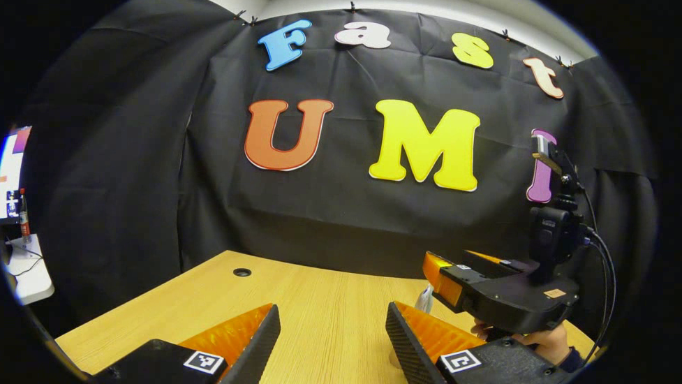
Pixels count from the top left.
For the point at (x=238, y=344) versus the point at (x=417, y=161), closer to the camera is the point at (x=238, y=344).
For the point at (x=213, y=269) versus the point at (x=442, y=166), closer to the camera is the point at (x=213, y=269).
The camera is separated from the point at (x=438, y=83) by 0.633 m.
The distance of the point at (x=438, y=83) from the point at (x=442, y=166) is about 0.341 m.
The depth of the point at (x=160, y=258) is 0.535 m.
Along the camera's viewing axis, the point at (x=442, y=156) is 0.624 m out.
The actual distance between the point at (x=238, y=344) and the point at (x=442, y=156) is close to 0.688 m.
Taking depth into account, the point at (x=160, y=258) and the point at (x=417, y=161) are 0.901 m apart.
